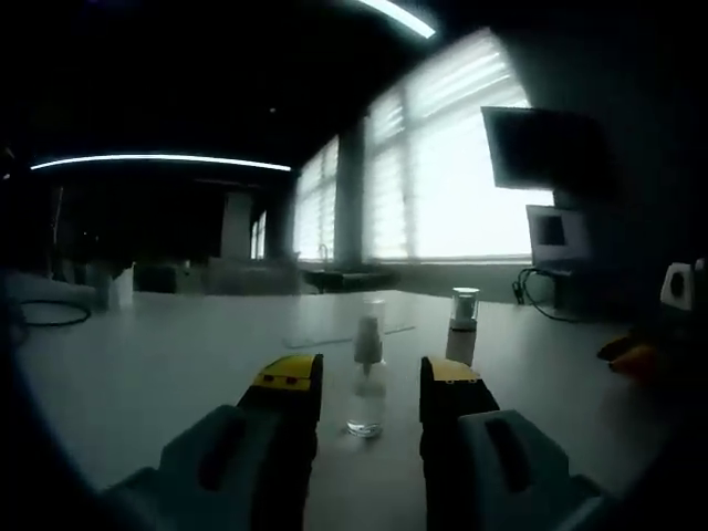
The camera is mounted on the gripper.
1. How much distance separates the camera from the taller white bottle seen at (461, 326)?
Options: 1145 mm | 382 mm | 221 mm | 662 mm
221 mm
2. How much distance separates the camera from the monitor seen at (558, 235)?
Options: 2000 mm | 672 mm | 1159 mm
672 mm
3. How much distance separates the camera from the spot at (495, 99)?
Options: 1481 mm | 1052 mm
1052 mm
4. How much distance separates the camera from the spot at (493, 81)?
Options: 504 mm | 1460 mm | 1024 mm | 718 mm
1024 mm
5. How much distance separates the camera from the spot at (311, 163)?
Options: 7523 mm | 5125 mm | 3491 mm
3491 mm
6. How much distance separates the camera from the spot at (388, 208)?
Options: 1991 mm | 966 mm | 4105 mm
1991 mm
